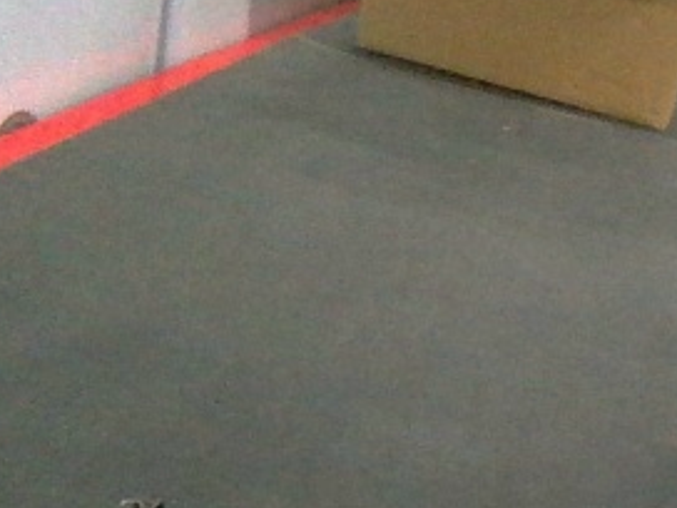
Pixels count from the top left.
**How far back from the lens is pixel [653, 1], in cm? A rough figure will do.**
About 133cm

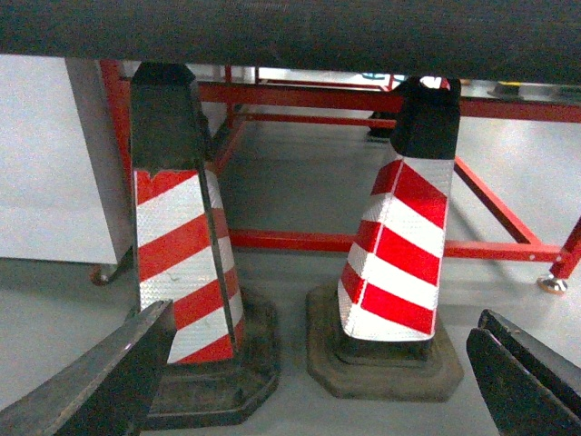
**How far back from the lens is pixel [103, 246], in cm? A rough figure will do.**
About 100cm

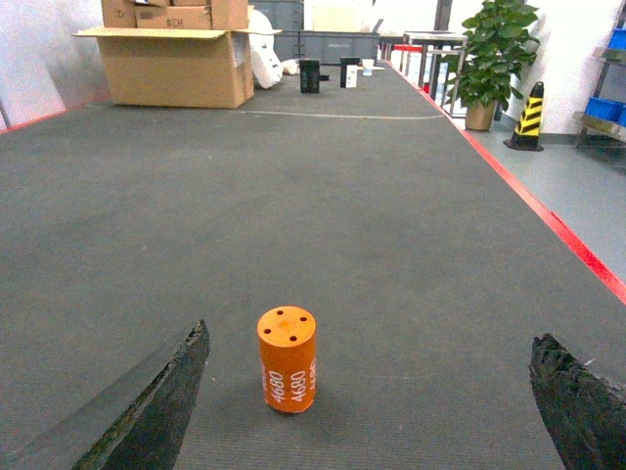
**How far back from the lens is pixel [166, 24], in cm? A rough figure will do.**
About 131cm

